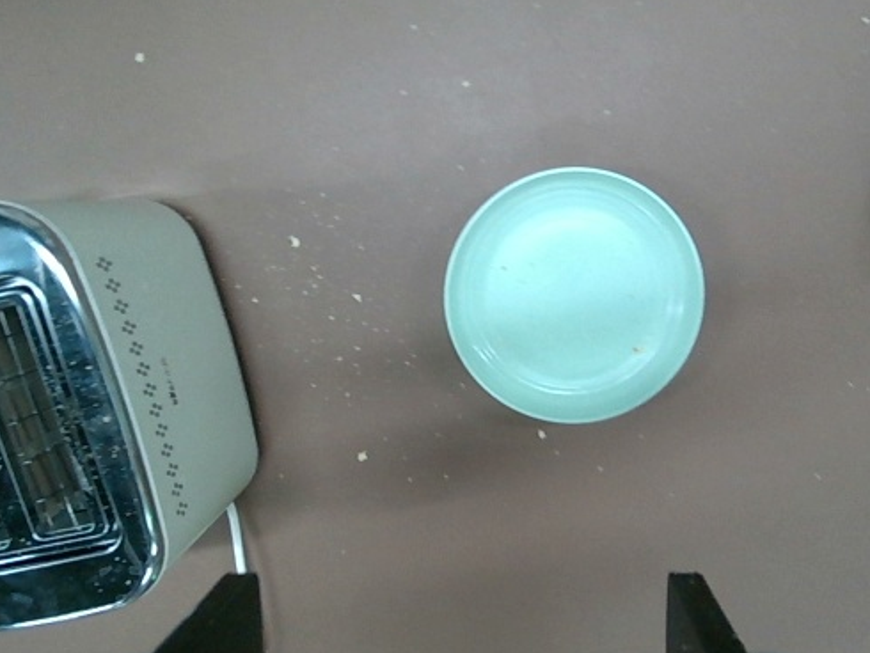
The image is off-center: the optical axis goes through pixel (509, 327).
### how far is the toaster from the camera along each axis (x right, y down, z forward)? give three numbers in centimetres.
[-23.3, 6.0, 38.4]

